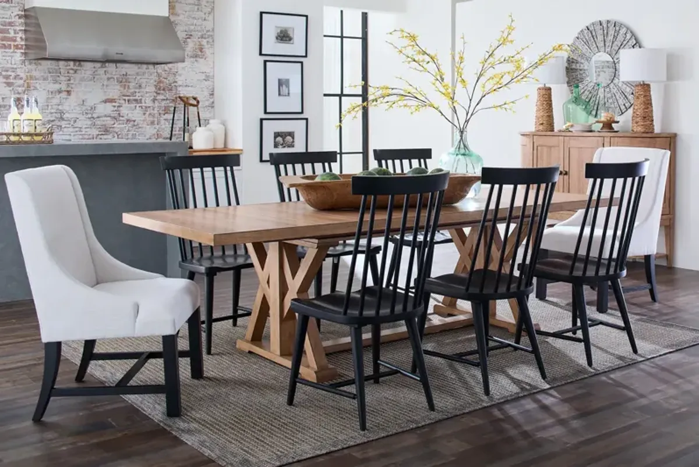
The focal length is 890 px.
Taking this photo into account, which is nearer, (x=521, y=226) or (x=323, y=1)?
(x=521, y=226)

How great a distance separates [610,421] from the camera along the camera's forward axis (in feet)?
10.8

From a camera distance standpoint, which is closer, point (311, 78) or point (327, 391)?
point (327, 391)

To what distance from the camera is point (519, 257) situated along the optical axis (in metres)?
6.90

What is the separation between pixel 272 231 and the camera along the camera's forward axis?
339cm

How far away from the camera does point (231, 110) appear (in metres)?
8.23

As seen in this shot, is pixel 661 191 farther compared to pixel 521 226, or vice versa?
pixel 661 191

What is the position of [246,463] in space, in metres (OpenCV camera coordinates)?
(-0.33, 0.75, 2.89)

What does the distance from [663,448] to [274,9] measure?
241 inches

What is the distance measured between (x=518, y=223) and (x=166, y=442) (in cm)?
172

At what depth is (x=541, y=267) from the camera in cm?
411

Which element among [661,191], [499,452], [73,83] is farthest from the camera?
[73,83]

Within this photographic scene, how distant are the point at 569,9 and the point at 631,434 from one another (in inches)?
193

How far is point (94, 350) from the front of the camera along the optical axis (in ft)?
14.0

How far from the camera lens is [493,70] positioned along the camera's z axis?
8086 millimetres

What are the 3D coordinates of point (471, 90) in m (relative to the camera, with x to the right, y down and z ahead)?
(1.15, -1.35, 8.40)

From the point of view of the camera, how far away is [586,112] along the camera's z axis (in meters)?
7.07

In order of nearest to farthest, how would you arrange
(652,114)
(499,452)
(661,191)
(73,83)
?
(499,452), (661,191), (652,114), (73,83)

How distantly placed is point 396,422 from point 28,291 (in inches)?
123

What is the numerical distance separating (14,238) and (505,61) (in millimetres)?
3128

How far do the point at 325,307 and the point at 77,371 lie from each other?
48.9 inches

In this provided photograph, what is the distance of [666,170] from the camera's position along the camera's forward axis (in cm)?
523

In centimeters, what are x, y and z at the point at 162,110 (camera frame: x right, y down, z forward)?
(-170, -112, 815)
